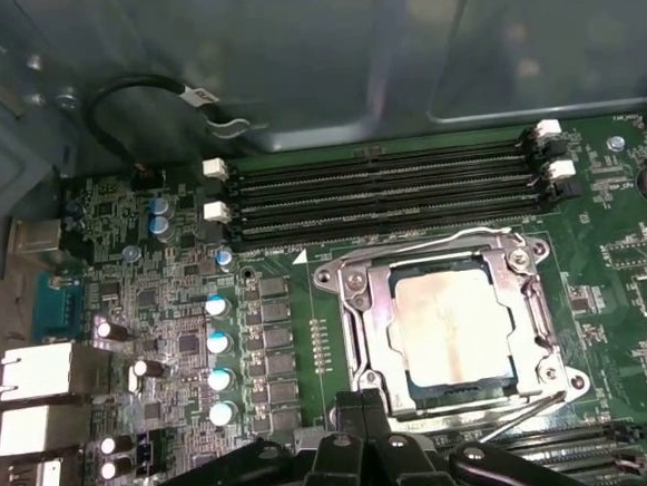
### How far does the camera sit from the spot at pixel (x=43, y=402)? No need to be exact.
Roughly 0.15m from the viewpoint.

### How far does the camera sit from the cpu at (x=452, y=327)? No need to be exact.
Roughly 0.17m from the viewpoint.

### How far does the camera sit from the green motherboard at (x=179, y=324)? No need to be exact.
Roughly 0.18m from the viewpoint.

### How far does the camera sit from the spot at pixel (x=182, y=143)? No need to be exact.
Roughly 0.19m from the viewpoint.

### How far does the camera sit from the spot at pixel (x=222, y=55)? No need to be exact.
Roughly 0.15m from the viewpoint.

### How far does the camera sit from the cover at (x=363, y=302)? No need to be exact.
Roughly 0.18m from the viewpoint.

